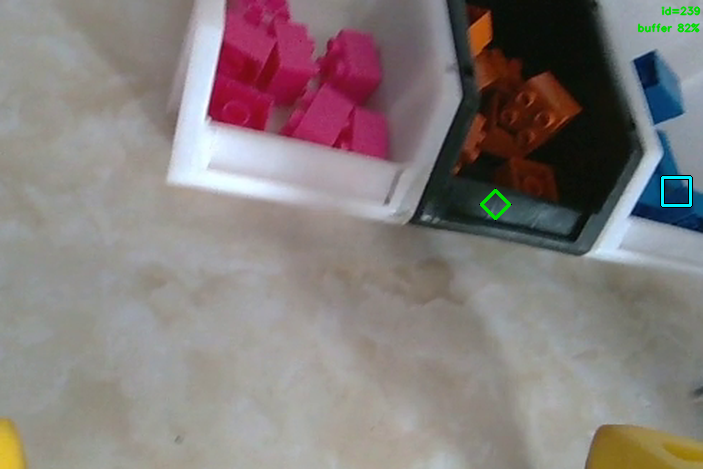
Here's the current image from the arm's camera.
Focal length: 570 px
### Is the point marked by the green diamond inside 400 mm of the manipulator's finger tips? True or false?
true

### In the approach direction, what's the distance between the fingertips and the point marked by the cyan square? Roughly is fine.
274 mm

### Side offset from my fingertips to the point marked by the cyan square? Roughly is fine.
241 mm to the right

